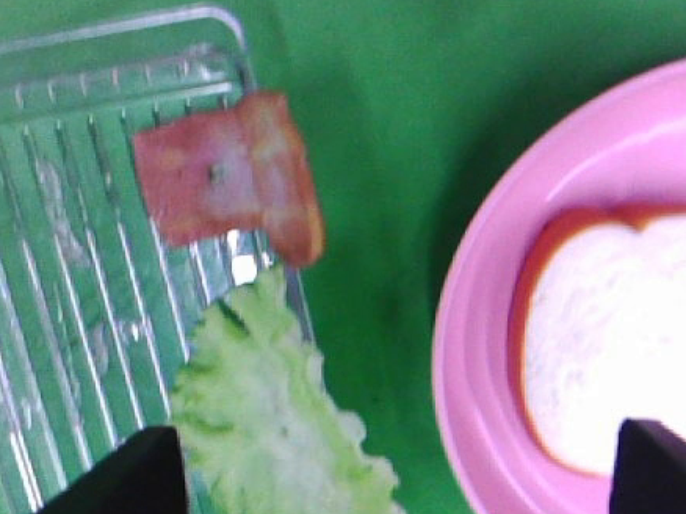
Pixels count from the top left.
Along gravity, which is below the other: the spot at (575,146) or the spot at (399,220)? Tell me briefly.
The spot at (399,220) is lower.

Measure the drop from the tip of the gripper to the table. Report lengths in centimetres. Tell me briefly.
The drop is 16 centimetres.

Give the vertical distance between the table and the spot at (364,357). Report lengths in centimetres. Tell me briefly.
It's 0 centimetres up.

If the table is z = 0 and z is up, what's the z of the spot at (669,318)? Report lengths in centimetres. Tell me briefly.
It's 3 centimetres up.

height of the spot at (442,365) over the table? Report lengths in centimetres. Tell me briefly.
It's 3 centimetres up.

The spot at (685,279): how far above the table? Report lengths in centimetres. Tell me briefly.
It's 3 centimetres up.

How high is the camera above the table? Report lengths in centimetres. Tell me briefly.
The camera is at 27 centimetres.

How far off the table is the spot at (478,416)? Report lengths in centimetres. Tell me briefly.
It's 2 centimetres up.

